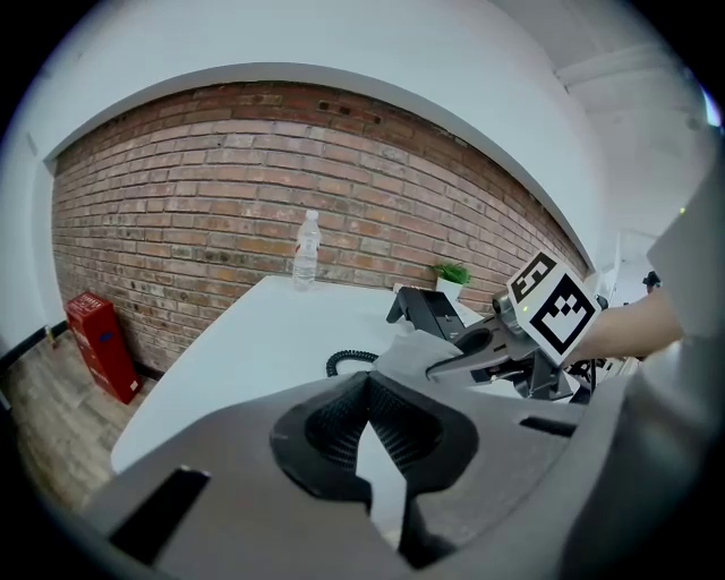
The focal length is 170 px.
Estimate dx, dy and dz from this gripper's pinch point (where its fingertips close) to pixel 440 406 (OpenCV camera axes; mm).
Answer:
(23, -5, -51)

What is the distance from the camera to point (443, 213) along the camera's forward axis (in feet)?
2.064

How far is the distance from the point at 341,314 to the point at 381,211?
1.307 feet

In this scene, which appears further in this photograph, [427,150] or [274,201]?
[427,150]

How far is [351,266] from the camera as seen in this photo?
620 mm

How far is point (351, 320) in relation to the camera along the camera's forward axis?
1.275 feet

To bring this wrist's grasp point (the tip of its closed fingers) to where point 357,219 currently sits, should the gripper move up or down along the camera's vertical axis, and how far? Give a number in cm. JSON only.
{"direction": "up", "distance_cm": 29.7}

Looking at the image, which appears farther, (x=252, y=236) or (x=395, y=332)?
(x=252, y=236)

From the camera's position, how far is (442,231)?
65.3 centimetres

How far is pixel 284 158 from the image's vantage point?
1.485ft

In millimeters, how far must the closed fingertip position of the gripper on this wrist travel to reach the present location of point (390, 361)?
128

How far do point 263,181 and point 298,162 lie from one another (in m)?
0.132

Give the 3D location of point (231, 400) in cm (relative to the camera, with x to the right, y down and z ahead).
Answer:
(-14.3, 12.1, 13.7)

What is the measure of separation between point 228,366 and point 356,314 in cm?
29.4

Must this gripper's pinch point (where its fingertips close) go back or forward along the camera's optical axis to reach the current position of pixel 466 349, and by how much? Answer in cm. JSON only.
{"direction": "forward", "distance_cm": 9.3}

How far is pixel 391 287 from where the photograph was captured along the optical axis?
26.80 inches

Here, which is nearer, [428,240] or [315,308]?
[315,308]

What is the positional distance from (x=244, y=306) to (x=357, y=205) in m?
0.464

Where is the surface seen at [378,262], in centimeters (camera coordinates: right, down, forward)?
(5.4, -10.1, 63.7)

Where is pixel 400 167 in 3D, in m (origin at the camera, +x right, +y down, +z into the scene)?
(0.131, -0.446, 0.540)

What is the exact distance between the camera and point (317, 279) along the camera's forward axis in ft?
1.991

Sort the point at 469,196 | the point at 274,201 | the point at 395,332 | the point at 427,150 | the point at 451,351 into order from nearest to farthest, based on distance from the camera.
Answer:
the point at 451,351, the point at 395,332, the point at 274,201, the point at 427,150, the point at 469,196

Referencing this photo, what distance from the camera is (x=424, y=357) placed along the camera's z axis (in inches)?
7.96

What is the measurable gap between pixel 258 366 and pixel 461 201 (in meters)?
0.852

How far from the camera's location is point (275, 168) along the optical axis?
1.501 ft

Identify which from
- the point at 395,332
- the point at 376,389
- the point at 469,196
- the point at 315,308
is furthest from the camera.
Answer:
the point at 469,196

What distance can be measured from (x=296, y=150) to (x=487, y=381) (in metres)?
0.730
